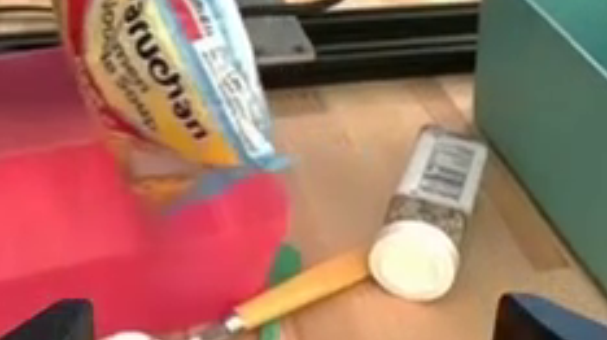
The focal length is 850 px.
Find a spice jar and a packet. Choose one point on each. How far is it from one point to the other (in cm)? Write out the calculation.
Spice jar: pixel (426, 219), depth ≈ 44.2 cm
Packet: pixel (154, 37), depth ≈ 33.7 cm
Offset in the image plane ≈ 15.2 cm
Depth offset = 44.2 - 33.7 = 10.5 cm
Straight-line distance = √(offset in the image plane² + depth offset²) = √(15.2² + 10.5²) = 18.5 cm
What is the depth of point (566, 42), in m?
0.438
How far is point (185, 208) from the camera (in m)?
0.415
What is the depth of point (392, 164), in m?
0.545
